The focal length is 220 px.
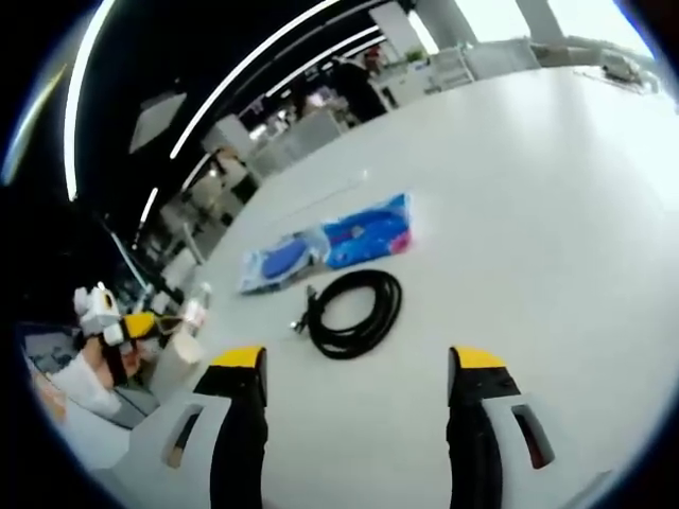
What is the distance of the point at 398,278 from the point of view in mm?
241

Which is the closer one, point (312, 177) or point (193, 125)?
point (312, 177)

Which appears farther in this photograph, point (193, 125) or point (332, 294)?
point (193, 125)

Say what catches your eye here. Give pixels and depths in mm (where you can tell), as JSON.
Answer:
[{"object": "clear bag", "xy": [278, 259]}, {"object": "white paper cup", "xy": [178, 350], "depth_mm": 302}, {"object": "blue packet", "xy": [369, 233], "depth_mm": 301}, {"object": "bottle", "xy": [197, 303], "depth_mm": 435}, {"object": "cable", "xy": [353, 313]}]

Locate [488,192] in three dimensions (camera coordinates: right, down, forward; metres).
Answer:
(0.177, -0.073, 0.248)

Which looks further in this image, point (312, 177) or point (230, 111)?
point (230, 111)

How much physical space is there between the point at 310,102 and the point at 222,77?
2274 mm

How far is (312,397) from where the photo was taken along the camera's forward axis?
0.616 ft

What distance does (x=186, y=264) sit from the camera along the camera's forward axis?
5.635 feet

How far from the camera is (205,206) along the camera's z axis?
4156 millimetres

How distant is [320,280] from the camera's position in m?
0.310

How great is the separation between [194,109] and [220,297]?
4700 millimetres

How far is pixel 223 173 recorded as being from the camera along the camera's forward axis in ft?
10.513

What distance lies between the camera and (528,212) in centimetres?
19.3

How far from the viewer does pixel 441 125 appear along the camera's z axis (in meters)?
0.470

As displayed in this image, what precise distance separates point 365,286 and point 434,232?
0.104 metres

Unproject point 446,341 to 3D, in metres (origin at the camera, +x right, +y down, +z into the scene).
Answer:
(0.078, 0.078, 0.165)

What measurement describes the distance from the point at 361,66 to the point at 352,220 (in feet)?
8.888
